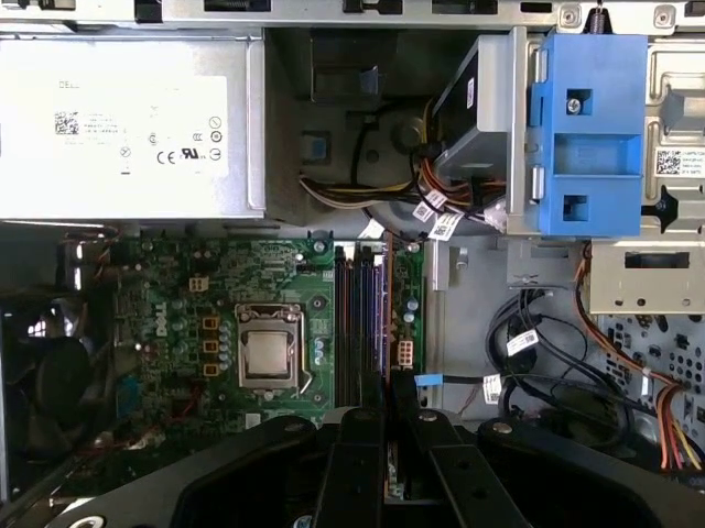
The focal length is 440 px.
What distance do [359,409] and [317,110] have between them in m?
0.267

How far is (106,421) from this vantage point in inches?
11.09

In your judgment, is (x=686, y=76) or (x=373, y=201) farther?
(x=373, y=201)

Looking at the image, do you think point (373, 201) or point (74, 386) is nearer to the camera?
point (74, 386)

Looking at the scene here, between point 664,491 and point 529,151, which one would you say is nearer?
point 664,491

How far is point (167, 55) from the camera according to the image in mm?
185

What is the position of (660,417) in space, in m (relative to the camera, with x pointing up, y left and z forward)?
(-0.079, -0.162, 0.227)

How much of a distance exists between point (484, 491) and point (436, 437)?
1.05 inches

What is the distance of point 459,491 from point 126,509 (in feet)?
0.197

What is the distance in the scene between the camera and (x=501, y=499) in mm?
77

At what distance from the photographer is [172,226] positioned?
1.113 feet

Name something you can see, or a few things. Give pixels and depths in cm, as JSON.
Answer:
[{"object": "green motherboard", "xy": [176, 286], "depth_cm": 33.6}]

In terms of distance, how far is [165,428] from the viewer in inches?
13.54

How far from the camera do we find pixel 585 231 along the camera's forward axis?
179mm

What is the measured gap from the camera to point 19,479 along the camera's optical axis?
205 millimetres

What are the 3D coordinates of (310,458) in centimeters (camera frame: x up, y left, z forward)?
(-4.7, 1.1, 10.7)

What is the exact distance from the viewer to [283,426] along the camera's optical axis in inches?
4.35

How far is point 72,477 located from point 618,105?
15.06 inches
